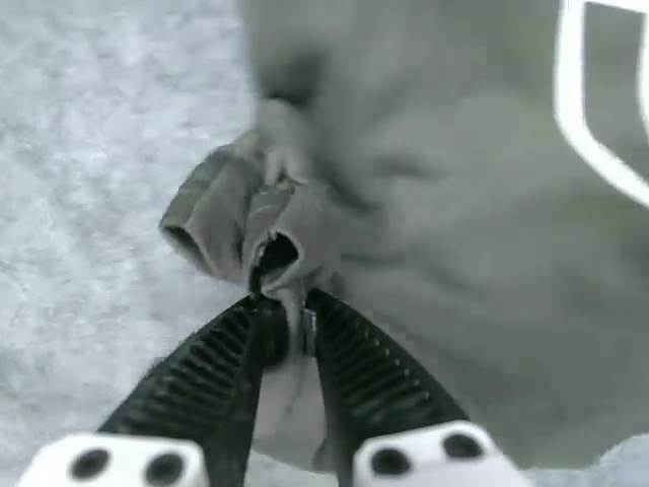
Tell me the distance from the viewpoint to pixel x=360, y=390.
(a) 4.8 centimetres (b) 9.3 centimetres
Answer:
b
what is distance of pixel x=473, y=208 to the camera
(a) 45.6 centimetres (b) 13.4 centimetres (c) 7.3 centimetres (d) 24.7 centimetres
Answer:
b
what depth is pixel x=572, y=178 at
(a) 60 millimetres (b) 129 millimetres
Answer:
b
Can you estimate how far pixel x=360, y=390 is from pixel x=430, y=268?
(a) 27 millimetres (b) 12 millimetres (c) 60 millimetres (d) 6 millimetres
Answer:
c
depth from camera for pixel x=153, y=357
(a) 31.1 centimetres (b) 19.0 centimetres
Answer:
b
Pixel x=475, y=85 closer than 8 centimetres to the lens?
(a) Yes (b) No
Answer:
b
